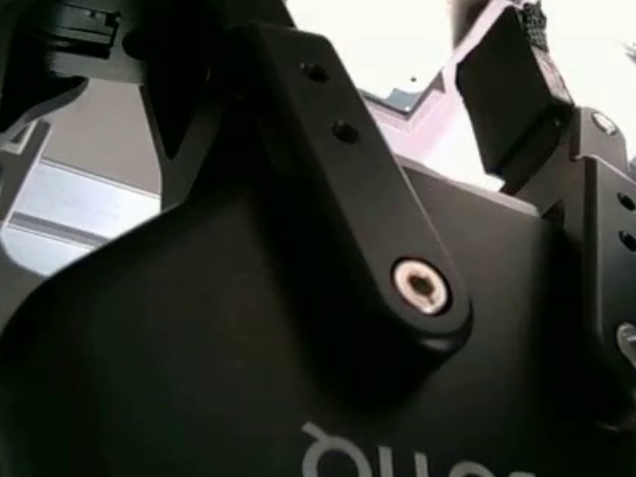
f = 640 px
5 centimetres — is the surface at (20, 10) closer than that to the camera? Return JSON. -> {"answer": false}
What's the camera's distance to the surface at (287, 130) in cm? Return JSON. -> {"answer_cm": 8.2}
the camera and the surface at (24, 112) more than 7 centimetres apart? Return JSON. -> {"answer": true}
